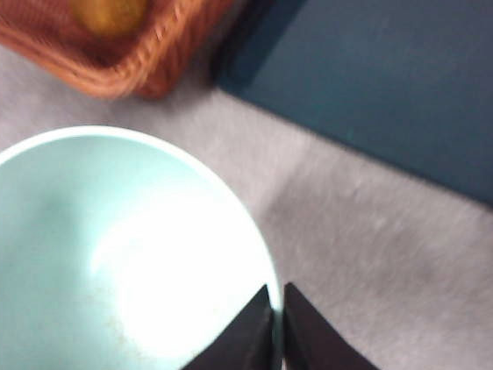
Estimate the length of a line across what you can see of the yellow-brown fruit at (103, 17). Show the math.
Real size: about 5.6 cm
Edges: (73, 17), (143, 17)
Size in the image = 143 - 73 = 70 px
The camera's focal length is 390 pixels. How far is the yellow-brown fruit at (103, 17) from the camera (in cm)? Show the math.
Depth = focal length * real size / size in the image = 390 * 5.6 / 70 = 31.2 cm
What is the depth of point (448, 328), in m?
0.227
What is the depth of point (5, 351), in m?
0.138
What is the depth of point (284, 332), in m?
0.105
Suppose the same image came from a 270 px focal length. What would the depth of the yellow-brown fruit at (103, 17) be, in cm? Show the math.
Depth = focal length * real size / size in the image = 270 * 5.6 / 70 = 21.6 cm
